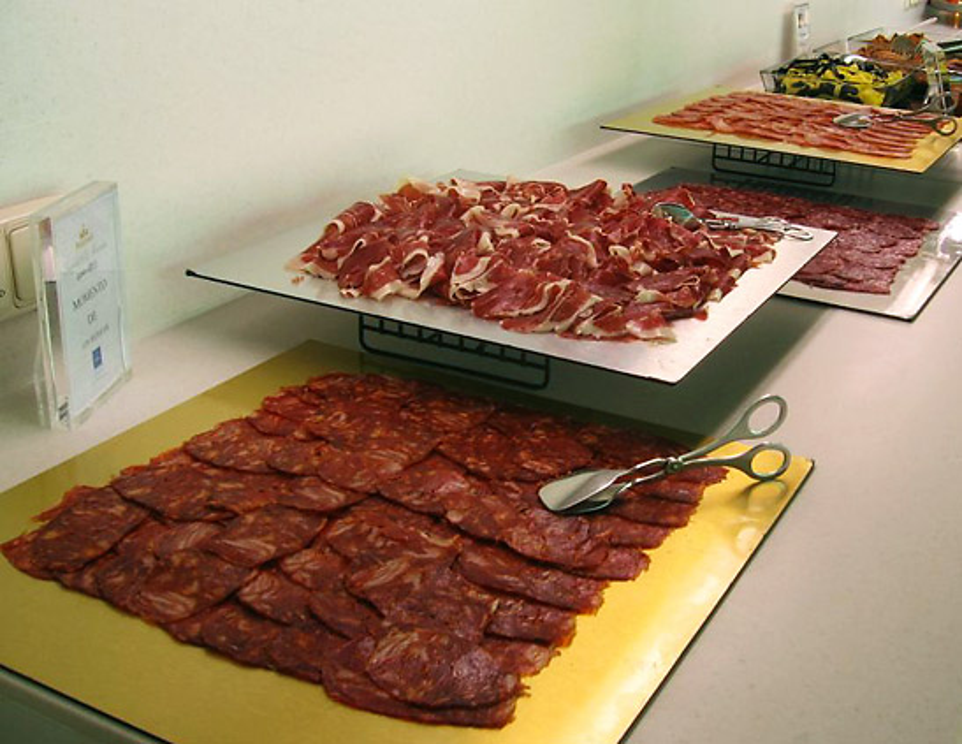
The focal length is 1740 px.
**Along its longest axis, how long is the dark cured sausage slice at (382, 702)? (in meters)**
0.106

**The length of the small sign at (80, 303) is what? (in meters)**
0.163

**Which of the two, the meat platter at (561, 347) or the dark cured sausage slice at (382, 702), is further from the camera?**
meat platter

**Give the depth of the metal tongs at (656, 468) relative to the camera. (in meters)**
1.182

